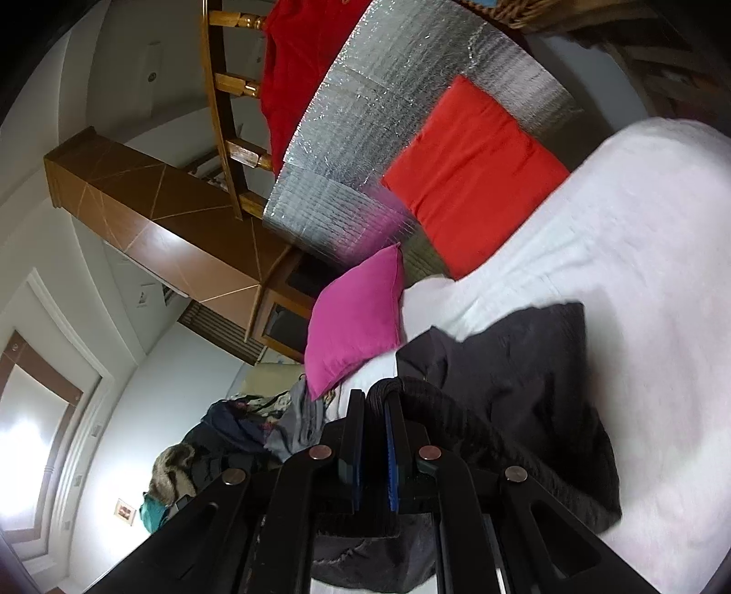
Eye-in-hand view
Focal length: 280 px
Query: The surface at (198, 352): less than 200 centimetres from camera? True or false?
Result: false
